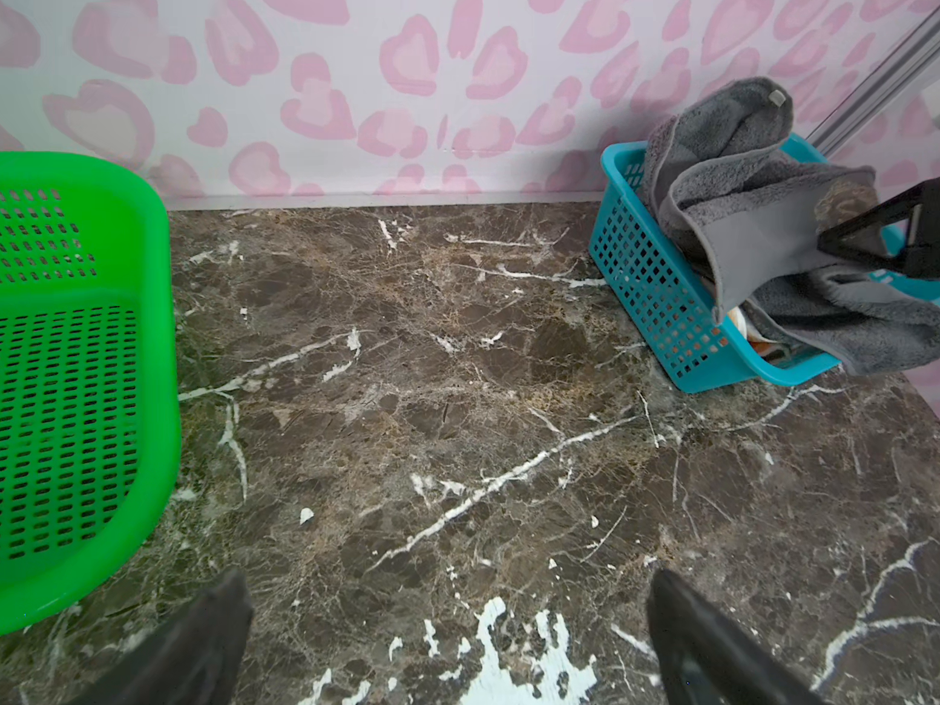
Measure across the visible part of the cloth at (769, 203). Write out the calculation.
Actual size ≈ 26.2 cm
Opposite edges: (707, 98), (869, 373)
Size in the image = √((869 − 707)² + (373 − 98)²) = 319 px
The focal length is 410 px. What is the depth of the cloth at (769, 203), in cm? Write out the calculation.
Distance from the camera = focal length × actual size / size in the image = 410 × 26.2 / 319 = 33.7 cm
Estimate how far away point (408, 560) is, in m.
0.294
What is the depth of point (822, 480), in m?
0.412
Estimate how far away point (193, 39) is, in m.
0.317
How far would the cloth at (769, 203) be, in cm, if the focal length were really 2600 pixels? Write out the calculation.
Distance from the camera = focal length × actual size / size in the image = 2600 × 26.2 / 319 = 213.5 cm
